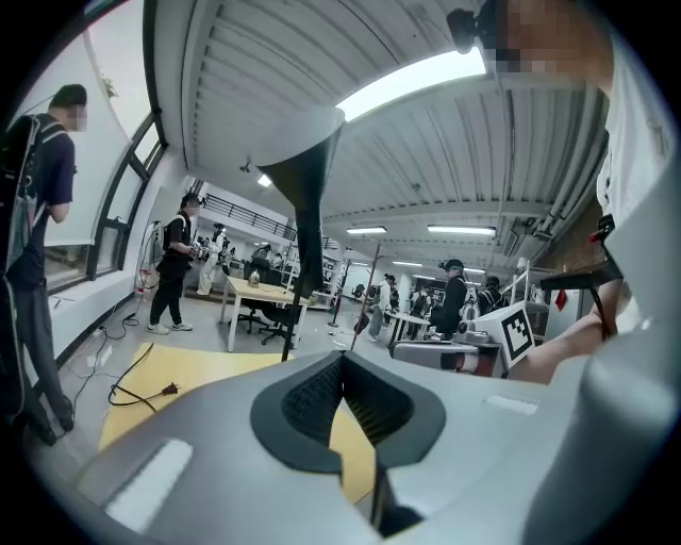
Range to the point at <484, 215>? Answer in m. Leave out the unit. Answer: 1.96
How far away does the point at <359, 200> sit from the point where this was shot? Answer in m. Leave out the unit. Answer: 3.21
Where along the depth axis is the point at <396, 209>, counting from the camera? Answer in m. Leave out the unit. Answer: 3.03
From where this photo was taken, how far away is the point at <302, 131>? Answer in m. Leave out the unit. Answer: 0.16
